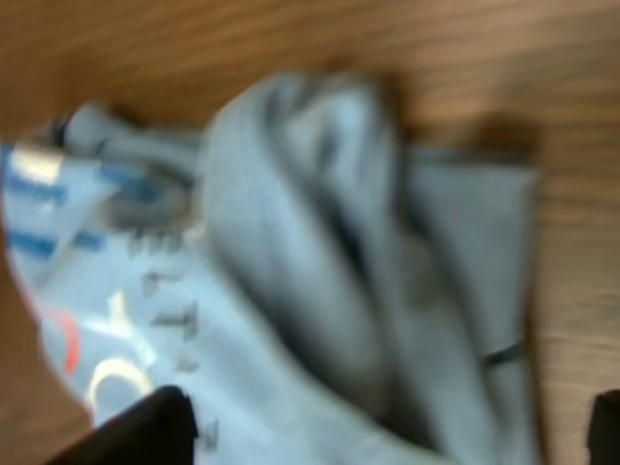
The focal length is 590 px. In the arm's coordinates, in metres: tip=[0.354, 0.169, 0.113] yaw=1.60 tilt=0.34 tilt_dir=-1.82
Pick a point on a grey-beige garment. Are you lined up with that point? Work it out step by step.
Grey-beige garment: at (268, 261)
Spot straight below the gripper: (503, 202)
Error right in the image ~ -0.055 m
Error up in the image ~ -0.005 m
Image right, in the arm's axes = (cos(yaw), sin(yaw)) = (cos(1.60), sin(1.60)) = (-0.029, 1.000)
Image up, in the arm's axes = (-sin(yaw), cos(yaw)) = (-1.000, -0.029)
Move = error right * image right + error up * image up = -0.055 * (-0.029, 1.000) + (-0.005) * (-1.000, -0.029) = (0.007, -0.055) m
New position = tip + move = (0.354, 0.169) + (0.007, -0.055) = (0.361, 0.114) m
Length of the move = sqrt(0.007**2 + (-0.055)**2) = 0.055 m
Lined up (within 0.02 m)? 0.055 >= 0.02, so no
